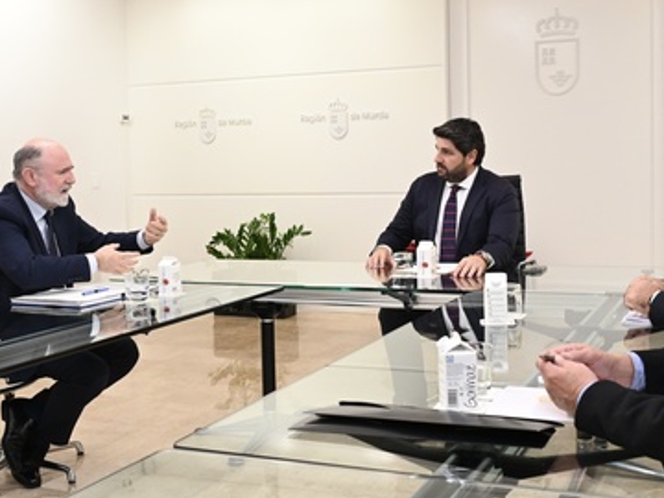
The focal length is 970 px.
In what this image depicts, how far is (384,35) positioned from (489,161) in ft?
4.61

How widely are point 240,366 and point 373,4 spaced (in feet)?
11.8

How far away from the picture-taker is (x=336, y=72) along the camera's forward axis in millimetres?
8453

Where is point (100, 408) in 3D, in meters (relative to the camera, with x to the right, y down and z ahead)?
(-1.23, 0.85, 5.18)

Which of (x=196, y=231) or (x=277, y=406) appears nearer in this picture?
(x=277, y=406)

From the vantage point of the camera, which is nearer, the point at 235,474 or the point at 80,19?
the point at 235,474

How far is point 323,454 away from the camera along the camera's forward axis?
1.68m

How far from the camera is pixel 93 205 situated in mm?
9009

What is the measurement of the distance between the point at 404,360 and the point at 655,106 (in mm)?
5742

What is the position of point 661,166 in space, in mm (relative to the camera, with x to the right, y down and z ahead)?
(2562, -641, 7536)

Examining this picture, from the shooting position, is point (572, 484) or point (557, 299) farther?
point (557, 299)

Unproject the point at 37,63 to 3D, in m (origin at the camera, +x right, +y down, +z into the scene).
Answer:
(-2.55, -1.61, 8.29)

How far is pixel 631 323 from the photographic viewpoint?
2.80 metres

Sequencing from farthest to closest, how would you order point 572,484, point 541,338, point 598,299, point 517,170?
point 517,170, point 598,299, point 541,338, point 572,484

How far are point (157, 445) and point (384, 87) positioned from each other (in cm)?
465

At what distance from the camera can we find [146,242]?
437 cm

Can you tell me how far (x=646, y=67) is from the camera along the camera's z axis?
751 cm

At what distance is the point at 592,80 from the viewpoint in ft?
25.2

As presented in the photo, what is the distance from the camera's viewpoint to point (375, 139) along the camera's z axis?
329 inches

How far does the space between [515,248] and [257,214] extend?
469cm

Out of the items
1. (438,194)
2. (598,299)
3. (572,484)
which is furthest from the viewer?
(438,194)

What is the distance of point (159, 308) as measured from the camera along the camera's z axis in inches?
132

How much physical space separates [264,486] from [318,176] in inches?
280
